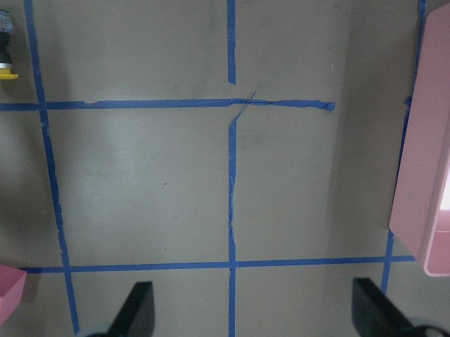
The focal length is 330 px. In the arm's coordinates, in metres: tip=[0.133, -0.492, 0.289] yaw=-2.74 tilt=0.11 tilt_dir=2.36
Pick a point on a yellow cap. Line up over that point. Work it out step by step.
Yellow cap: pixel (5, 73)
Going straight down, the gripper lands at: (227, 168)
Error right in the image ≈ -0.260 m
Error up in the image ≈ 0.131 m
Image right, in the arm's axes = (cos(yaw), sin(yaw)) = (cos(-2.74), sin(-2.74)) = (-0.920, -0.391)
Image up, in the arm's axes = (-sin(yaw), cos(yaw)) = (0.391, -0.920)
Move = error right * image right + error up * image up = -0.260 * (-0.920, -0.391) + 0.131 * (0.391, -0.920) = (0.290, -0.019) m
New position = tip + move = (0.133, -0.492) + (0.290, -0.019) = (0.423, -0.511) m
Length of the move = sqrt(0.290^2 + (-0.019)^2) = 0.291 m
Lined up to begin with (within 0.02 m)? 0.291 >= 0.02, so no
